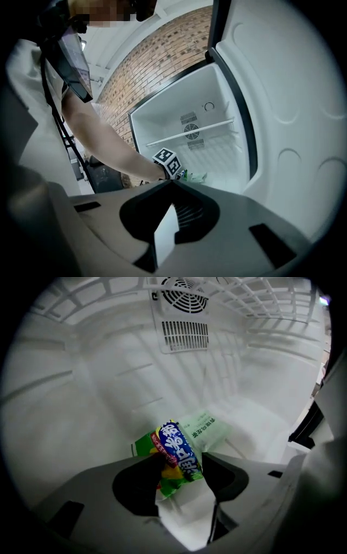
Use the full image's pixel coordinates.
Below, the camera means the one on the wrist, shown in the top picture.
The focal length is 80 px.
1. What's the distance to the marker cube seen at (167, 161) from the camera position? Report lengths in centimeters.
About 23.5 centimeters from the camera.
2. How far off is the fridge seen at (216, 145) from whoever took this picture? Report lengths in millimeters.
356 millimeters from the camera.
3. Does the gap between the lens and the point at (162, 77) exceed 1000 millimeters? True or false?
false
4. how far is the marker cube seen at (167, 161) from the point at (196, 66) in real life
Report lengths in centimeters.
About 27.9 centimeters apart.
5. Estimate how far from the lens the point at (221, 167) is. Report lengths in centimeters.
Its depth is about 34.6 centimeters.
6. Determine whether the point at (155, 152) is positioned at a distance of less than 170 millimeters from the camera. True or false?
false
